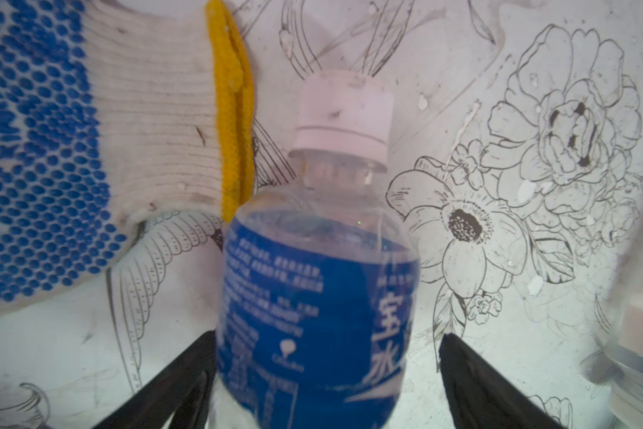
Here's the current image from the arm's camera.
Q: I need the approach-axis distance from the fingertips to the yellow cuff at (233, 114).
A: 1.3 inches
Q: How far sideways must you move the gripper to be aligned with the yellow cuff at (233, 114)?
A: left 1.4 inches
